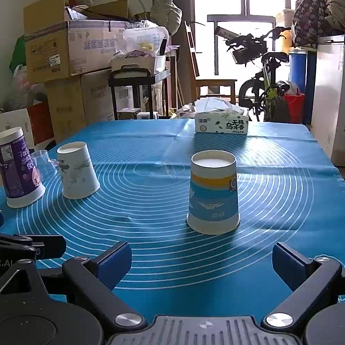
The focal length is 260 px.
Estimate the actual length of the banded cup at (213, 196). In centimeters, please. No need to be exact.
In the real world, the longest dimension of the banded cup at (213, 196) is about 10 centimeters.
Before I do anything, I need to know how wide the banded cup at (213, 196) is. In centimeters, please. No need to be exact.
From the image, the width of the banded cup at (213, 196) is estimated at 6 centimeters.
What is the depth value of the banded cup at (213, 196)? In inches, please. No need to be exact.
The banded cup at (213, 196) has a depth from the camera of 11 inches.
